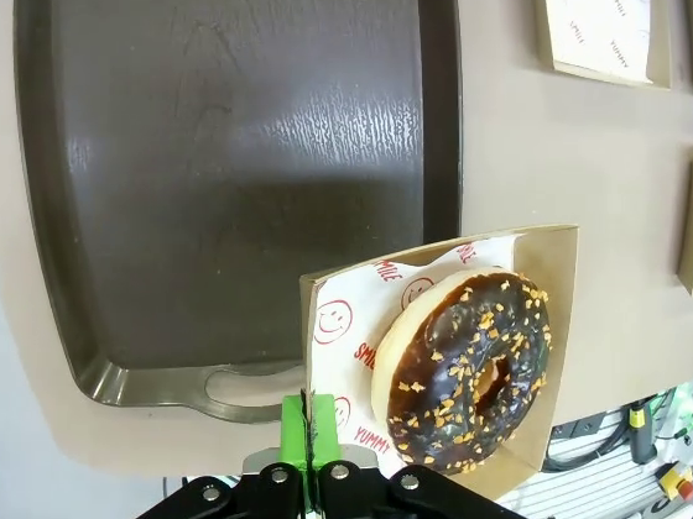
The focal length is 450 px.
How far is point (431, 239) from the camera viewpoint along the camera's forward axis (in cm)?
31.9

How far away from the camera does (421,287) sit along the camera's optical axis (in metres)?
0.17

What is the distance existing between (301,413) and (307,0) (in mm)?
249

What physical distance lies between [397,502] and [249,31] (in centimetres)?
27.1

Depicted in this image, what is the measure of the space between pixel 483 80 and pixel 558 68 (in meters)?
0.06

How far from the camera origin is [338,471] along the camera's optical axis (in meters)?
0.10

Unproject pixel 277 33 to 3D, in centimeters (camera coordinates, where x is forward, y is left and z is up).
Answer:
(26.1, 4.2, 14.5)

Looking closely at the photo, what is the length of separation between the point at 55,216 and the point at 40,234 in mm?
18

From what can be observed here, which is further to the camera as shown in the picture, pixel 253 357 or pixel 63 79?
pixel 253 357

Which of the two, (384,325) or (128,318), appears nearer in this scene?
(384,325)

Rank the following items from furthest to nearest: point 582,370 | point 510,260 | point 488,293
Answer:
point 582,370, point 510,260, point 488,293

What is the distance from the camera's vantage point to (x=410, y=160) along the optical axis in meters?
0.30

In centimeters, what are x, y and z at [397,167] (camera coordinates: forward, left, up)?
(30.1, -3.5, 6.3)

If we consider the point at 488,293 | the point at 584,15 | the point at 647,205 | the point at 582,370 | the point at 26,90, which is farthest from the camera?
the point at 582,370

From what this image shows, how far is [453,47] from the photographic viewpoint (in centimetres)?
25.9

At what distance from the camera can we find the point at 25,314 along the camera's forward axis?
0.953ft

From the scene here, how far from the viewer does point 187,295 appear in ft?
1.00

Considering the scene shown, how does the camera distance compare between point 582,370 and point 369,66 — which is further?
point 582,370

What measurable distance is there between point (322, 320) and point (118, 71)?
0.22m

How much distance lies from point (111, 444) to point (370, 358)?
0.982 feet

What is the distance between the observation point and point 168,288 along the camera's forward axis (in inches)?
11.89

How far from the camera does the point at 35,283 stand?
0.29 m

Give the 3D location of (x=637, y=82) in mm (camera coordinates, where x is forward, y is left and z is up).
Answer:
(296, -242, 148)
